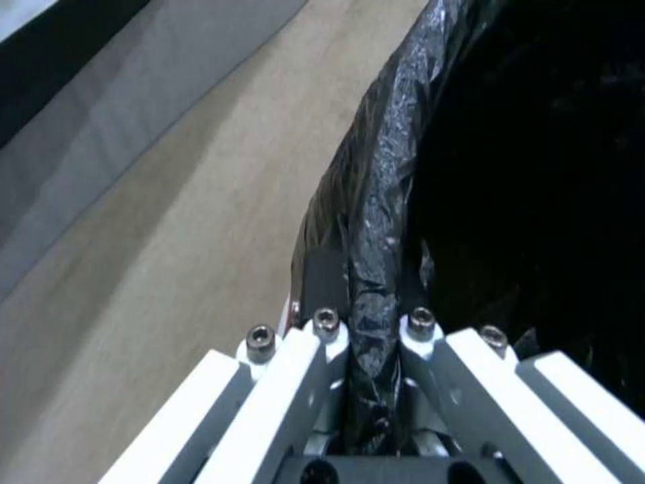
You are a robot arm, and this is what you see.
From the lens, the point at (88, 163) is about 48.5cm away.
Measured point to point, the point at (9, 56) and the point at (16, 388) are 29.7cm apart.
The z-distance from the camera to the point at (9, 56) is 29.3cm.
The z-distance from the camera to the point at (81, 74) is 42.3cm.
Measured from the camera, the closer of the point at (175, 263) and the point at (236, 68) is the point at (175, 263).
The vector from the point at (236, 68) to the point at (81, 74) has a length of 31.4cm.
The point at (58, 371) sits 41.1cm from the camera.
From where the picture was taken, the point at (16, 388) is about 39.8cm away.
